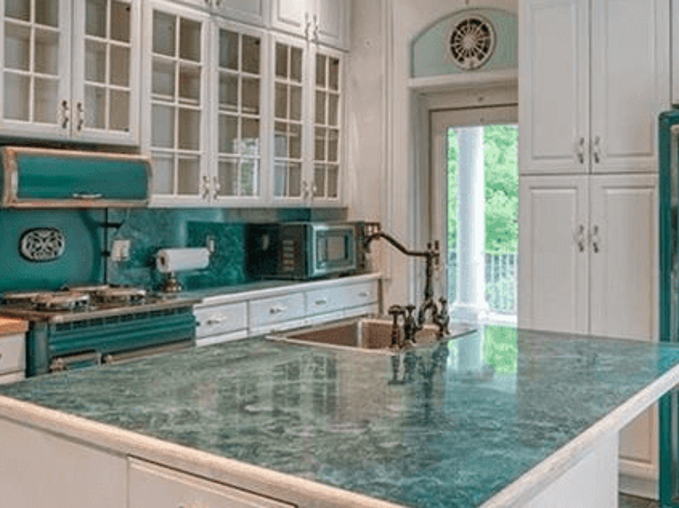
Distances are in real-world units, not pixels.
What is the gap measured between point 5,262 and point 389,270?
7.68 ft

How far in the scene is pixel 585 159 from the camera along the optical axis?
365cm

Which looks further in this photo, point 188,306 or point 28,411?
point 188,306

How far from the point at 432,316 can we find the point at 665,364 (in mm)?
762

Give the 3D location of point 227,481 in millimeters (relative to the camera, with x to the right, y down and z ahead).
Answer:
(-181, 378, 1381)

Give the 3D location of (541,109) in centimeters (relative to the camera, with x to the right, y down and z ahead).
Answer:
(99, -71, 378)

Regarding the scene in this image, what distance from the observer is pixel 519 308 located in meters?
3.85

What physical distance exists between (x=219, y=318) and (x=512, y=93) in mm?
2181

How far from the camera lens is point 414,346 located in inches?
93.3

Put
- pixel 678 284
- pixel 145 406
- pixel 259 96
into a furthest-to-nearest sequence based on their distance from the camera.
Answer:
pixel 259 96, pixel 678 284, pixel 145 406

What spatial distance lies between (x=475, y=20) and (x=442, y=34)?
0.25 meters

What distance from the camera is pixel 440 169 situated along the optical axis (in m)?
5.06

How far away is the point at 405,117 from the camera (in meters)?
4.98

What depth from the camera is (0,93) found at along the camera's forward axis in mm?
3364

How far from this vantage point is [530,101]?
3.81 metres

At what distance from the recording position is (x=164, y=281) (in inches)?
170

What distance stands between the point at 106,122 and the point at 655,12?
8.48ft

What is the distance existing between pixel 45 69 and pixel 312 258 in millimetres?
1733

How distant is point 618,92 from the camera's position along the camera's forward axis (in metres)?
3.54

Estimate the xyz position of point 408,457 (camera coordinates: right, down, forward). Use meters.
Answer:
(0.12, 0.35, 1.38)

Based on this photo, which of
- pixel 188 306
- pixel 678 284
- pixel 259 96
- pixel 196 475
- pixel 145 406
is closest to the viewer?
pixel 196 475

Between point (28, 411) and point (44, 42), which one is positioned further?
point (44, 42)
